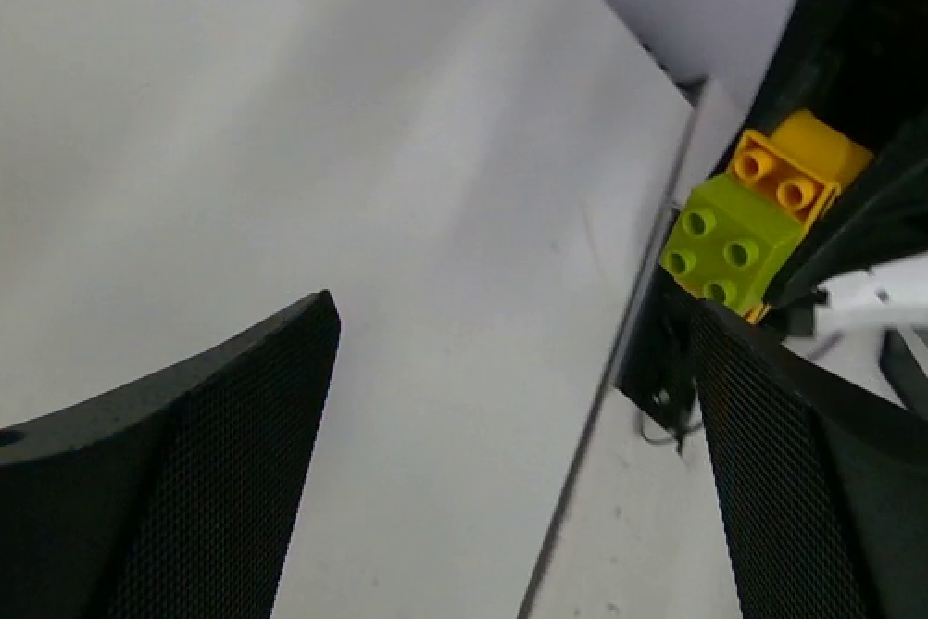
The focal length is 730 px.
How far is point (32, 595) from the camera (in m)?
0.065
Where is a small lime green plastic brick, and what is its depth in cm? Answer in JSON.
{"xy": [730, 241], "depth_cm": 21.0}
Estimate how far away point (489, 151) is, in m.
0.563
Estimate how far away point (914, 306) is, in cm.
51.2
